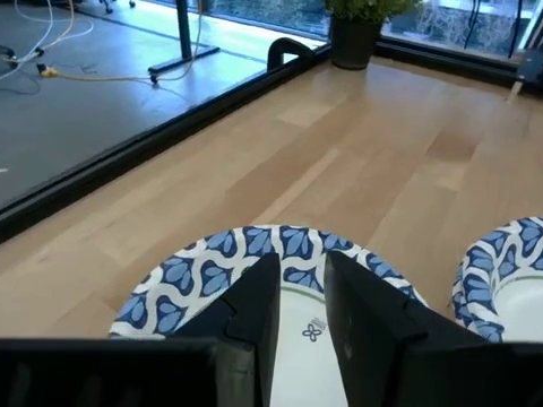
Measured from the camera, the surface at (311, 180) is 14.4 inches away.
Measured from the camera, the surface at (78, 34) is 113.7 inches away.
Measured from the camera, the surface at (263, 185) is 14.0 inches away.
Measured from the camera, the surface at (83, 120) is 74.5 inches away.
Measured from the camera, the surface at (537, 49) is 25.5 inches away.
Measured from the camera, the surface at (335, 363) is 8.7 inches away.
